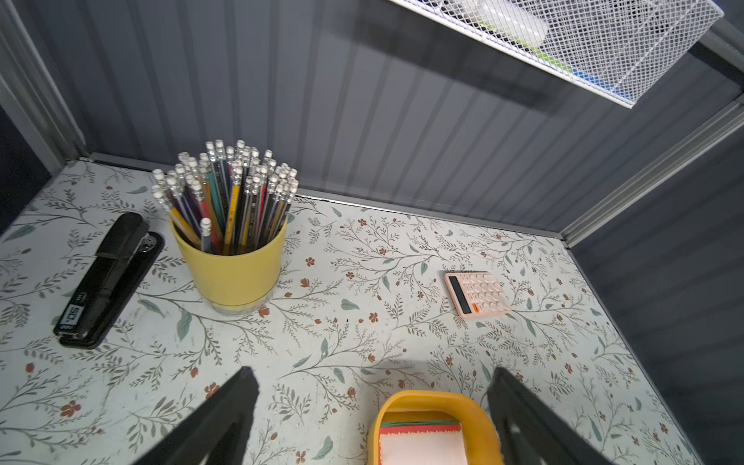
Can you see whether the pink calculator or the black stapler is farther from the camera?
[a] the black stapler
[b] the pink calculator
b
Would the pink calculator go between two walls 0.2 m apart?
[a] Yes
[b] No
a
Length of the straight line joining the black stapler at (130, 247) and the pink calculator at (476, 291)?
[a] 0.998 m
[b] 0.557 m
b
